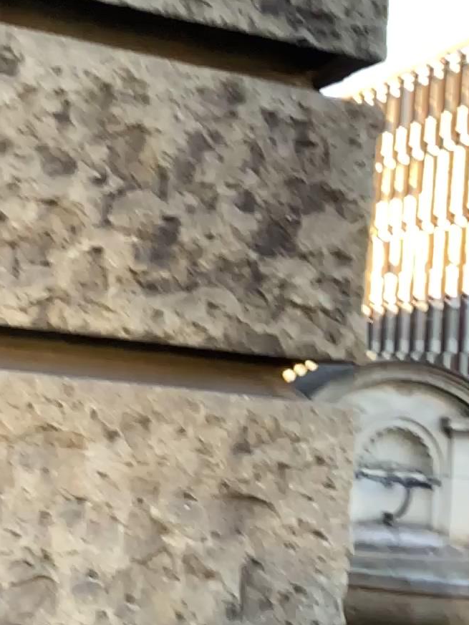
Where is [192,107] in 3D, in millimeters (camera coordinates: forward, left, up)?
(1767, 64, 319)

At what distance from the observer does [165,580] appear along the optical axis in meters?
1.72

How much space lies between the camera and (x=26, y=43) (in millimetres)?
1666

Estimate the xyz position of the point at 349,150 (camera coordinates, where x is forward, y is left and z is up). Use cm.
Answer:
(186, -19, 26)

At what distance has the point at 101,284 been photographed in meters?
1.69

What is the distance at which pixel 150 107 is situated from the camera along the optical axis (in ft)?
5.70

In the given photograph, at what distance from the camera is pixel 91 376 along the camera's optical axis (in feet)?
5.57

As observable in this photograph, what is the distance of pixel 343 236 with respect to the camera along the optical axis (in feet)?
6.11

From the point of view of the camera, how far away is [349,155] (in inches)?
73.2

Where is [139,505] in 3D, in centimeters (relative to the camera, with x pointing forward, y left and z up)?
(171, 14, -28)

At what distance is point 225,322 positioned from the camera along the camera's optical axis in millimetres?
1761

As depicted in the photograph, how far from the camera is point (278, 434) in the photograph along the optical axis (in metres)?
1.79
